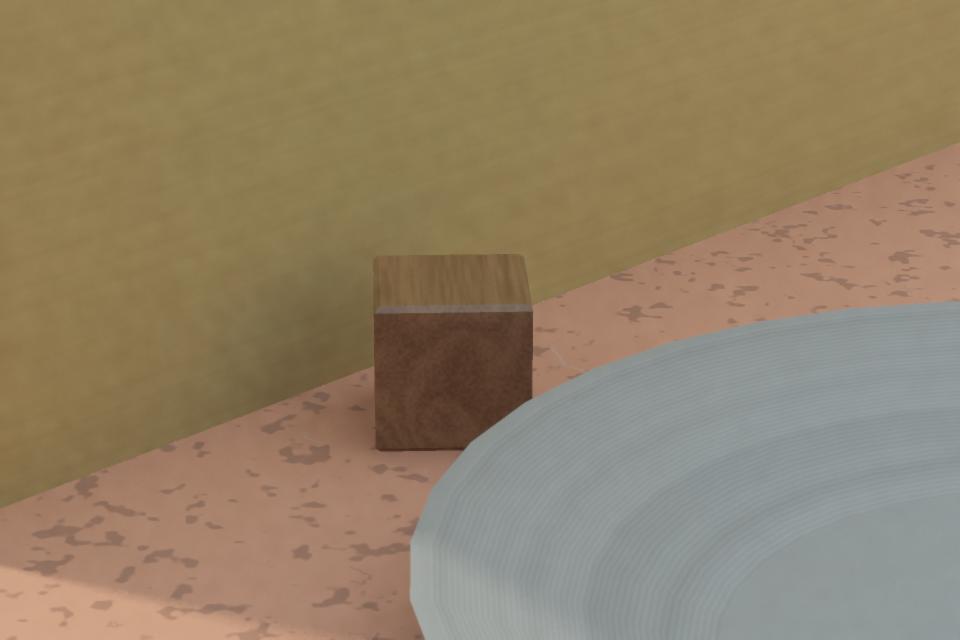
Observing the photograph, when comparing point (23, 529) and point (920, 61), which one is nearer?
point (23, 529)

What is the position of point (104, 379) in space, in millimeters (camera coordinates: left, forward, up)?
(70, 503, -11)

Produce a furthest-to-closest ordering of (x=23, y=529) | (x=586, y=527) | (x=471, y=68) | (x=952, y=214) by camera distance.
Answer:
(x=952, y=214) > (x=471, y=68) > (x=23, y=529) > (x=586, y=527)

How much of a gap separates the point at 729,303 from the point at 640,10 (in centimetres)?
6.7

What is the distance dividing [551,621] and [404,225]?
149 millimetres

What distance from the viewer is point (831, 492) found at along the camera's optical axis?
48.4 cm

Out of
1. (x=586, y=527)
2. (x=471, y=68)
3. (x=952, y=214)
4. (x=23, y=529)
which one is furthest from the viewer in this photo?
(x=952, y=214)

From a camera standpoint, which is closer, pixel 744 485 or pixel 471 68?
pixel 744 485

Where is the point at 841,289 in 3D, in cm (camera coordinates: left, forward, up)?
(-8.0, 59.8, 0.7)

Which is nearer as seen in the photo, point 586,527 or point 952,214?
point 586,527

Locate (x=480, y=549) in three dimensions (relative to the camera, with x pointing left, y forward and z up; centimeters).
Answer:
(0.0, 43.4, -3.7)

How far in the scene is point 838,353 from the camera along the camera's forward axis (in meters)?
0.514

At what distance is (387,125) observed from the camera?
54.1 cm

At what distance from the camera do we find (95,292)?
49.5cm

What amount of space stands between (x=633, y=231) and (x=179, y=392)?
13.3cm

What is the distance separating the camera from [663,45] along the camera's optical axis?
59.9 cm

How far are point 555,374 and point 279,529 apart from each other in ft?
0.292

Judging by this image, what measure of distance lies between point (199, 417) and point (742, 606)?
0.415ft

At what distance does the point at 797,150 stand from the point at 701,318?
0.268 feet

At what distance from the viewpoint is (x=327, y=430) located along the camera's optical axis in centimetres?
52.5

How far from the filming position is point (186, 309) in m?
0.513

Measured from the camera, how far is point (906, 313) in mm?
524

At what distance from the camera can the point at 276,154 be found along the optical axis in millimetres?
520
